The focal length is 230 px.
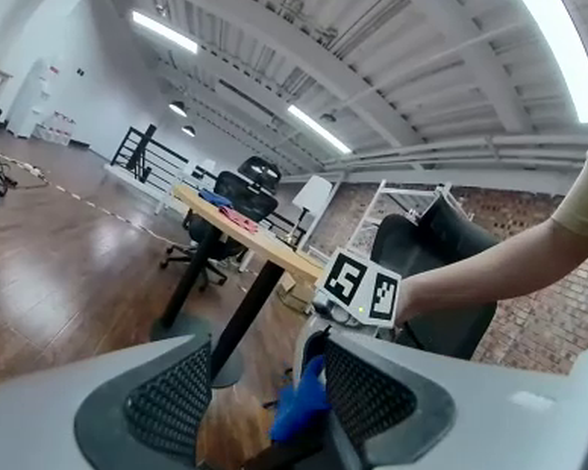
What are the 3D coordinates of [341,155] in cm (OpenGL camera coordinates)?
(100.4, 163.1, -456.2)

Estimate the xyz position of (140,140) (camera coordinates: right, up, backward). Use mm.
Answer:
(-3278, 2061, -4034)

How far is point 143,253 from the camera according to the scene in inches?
65.06

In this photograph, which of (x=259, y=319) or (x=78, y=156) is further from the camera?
(x=78, y=156)

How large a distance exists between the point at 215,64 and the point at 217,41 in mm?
549

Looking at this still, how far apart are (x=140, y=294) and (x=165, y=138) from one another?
483.3 centimetres

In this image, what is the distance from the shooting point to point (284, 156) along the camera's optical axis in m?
5.358

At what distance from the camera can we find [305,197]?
3.546 ft

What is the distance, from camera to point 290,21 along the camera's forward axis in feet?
6.880

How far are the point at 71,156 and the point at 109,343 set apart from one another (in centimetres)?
386.1

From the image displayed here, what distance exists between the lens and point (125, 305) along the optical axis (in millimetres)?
1001

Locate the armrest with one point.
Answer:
(281, 460)

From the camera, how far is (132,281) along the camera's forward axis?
1.233 metres

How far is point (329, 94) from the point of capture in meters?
3.224

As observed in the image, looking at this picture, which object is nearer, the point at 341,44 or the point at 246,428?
the point at 246,428

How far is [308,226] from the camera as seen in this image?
5199mm

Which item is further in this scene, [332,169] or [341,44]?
[332,169]

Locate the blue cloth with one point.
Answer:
(303, 405)

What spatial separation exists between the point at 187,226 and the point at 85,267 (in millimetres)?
877
